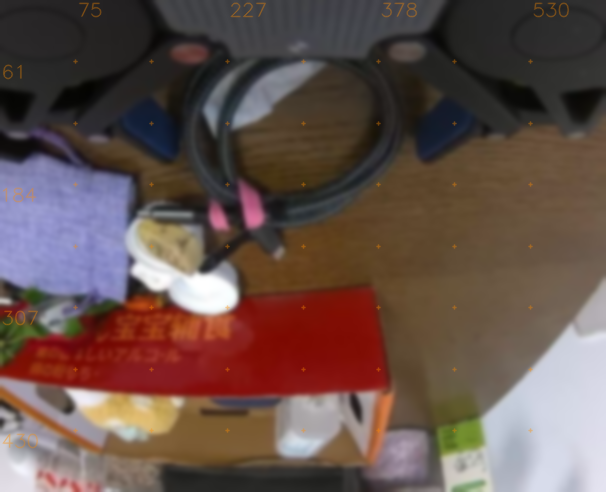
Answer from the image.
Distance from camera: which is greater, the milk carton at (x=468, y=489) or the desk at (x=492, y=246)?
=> The milk carton.
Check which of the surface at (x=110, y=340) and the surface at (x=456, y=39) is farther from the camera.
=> The surface at (x=110, y=340).
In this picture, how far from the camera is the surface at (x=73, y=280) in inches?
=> 7.5 in.
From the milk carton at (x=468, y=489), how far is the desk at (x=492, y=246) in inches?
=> 16.8 in.
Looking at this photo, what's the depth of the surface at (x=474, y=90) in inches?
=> 2.8 in.
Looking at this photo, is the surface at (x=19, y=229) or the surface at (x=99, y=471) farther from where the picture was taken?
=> The surface at (x=99, y=471).
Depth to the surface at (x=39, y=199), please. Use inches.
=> 6.1 in.
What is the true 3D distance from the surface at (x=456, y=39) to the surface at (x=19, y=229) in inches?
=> 8.4 in.
